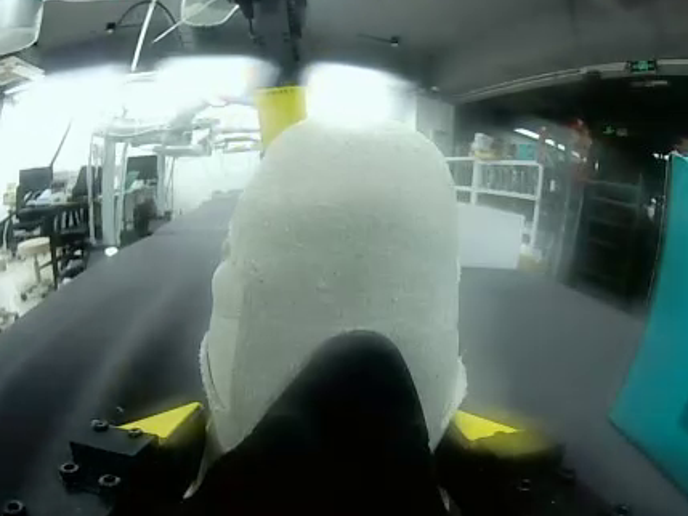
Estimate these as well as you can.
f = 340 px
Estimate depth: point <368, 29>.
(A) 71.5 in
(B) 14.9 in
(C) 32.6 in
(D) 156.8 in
D

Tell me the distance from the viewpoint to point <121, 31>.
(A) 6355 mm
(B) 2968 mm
B

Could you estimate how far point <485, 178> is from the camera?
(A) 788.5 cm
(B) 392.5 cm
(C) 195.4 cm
B

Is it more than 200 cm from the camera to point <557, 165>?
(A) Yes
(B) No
A

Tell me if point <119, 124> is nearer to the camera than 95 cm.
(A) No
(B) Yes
A

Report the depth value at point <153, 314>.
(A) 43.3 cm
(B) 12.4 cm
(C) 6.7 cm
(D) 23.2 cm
D

